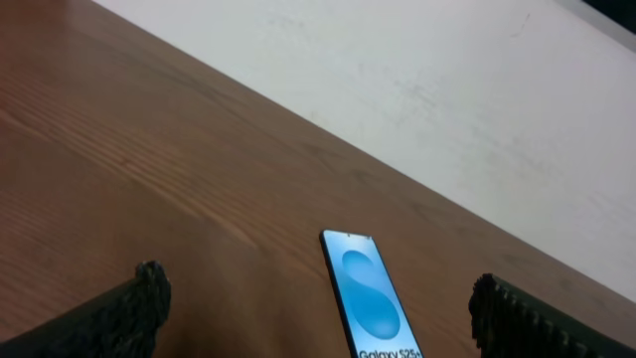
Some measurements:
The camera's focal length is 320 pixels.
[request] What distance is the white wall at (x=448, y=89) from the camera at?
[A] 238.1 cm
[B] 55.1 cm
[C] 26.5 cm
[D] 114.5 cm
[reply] B
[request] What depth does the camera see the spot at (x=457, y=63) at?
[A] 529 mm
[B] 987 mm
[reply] A
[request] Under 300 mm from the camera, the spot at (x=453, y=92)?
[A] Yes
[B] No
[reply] B
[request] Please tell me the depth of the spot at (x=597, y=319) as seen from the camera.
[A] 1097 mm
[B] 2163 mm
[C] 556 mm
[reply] C
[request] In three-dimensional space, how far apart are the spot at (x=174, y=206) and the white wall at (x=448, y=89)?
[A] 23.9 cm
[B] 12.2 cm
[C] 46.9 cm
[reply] C
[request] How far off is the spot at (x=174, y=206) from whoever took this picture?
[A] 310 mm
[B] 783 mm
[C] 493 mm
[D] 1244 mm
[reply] A
